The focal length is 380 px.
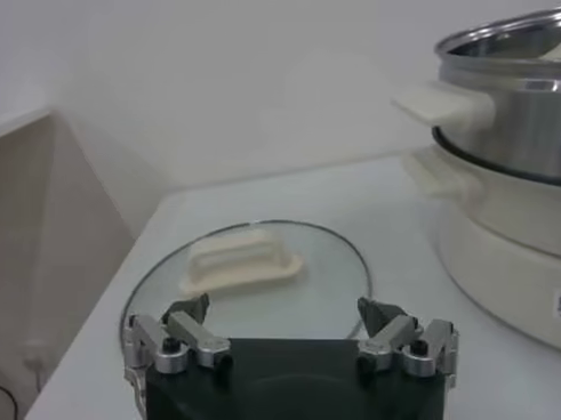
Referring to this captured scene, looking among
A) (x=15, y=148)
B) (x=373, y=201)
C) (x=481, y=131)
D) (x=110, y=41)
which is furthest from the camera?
(x=15, y=148)

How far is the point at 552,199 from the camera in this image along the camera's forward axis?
23.6 centimetres

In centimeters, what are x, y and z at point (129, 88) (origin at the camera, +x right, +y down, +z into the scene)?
(-26.1, -21.0, 64.0)

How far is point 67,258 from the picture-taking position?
81.0 centimetres

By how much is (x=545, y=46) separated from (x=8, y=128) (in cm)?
70.8

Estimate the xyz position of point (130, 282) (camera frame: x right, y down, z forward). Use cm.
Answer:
(-19.4, 9.4, 47.9)

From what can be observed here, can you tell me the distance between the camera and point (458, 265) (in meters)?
0.347

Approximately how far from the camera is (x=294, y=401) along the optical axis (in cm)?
12.5

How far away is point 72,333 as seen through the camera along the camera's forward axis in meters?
0.917

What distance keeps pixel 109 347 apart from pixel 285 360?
1.012 ft

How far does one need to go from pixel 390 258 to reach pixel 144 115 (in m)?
0.487

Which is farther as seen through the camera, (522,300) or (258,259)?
(258,259)

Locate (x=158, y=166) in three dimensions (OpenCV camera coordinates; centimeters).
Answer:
(-23.1, -8.3, 70.3)

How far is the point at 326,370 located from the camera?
0.142m

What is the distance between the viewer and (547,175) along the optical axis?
0.231m

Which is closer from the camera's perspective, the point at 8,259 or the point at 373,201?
the point at 373,201

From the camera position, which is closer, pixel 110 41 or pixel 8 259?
pixel 110 41

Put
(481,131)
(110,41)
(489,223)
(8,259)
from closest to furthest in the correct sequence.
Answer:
(481,131) < (489,223) < (110,41) < (8,259)

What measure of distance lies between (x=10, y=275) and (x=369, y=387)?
96.3 centimetres

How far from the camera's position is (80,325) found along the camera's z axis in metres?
0.903

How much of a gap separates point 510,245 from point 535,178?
0.065 metres

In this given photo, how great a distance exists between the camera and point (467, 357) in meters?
0.303

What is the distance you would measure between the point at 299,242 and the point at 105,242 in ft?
1.639
